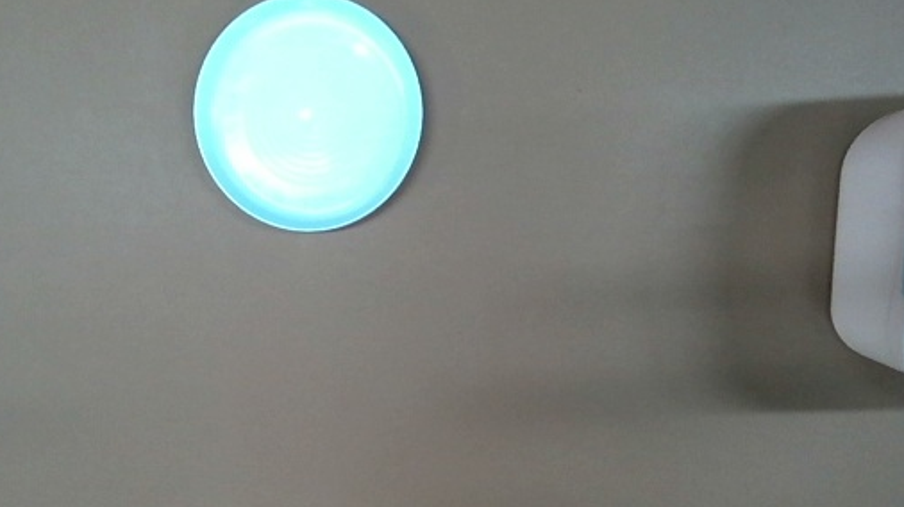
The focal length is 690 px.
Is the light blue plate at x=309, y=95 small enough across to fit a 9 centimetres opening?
no
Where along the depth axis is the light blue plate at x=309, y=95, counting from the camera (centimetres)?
56.5 centimetres
